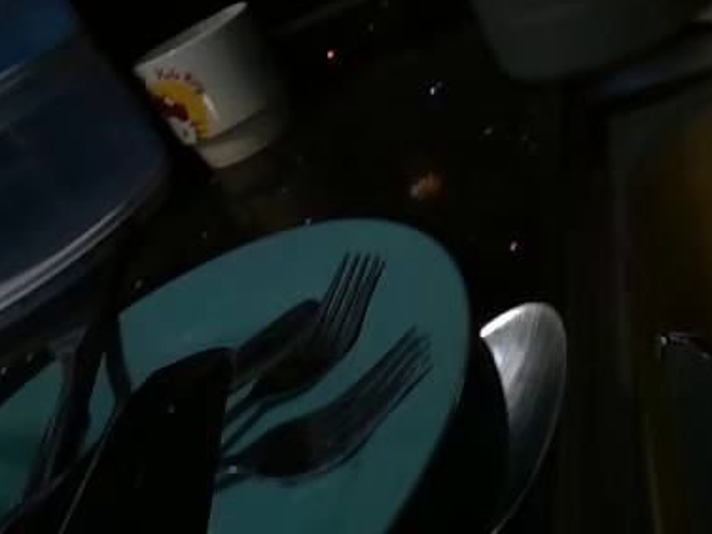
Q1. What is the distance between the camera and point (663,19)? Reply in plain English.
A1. The range from the camera to point (663,19) is 33.8 centimetres.

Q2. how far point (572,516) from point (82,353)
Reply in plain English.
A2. The segment joining point (572,516) and point (82,353) has a length of 21.2 centimetres.

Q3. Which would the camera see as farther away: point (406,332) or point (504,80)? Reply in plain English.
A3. Between point (406,332) and point (504,80), the more distant from the lens is point (504,80).

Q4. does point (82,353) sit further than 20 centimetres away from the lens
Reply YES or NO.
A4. YES

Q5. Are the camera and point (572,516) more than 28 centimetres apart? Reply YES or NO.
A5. NO

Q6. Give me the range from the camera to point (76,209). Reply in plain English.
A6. The photo places point (76,209) at a depth of 48.1 centimetres.

